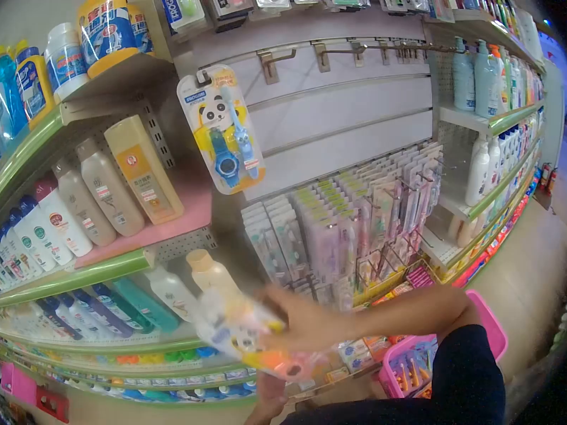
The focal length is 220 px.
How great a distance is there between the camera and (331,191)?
0.48 metres

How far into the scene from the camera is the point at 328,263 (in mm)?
488

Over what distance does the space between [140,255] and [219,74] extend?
0.29m

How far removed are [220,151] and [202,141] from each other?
31mm

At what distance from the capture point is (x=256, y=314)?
255 millimetres

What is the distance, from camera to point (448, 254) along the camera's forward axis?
2.572 ft

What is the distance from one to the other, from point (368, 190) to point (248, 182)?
10.61 inches

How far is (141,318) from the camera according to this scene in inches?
17.73

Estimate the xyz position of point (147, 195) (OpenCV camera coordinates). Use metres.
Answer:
(-0.201, -0.023, 0.281)

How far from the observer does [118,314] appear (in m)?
0.42

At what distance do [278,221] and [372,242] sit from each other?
30.3cm

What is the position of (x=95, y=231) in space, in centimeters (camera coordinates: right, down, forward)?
(-32.3, 3.9, 27.7)

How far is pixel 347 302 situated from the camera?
663 millimetres

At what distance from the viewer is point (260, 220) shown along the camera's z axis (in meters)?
0.46

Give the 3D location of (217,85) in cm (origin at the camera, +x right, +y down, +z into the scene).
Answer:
(-9.1, -18.2, 26.6)

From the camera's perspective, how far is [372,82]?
1.364 feet

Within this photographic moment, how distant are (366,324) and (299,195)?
1.050ft
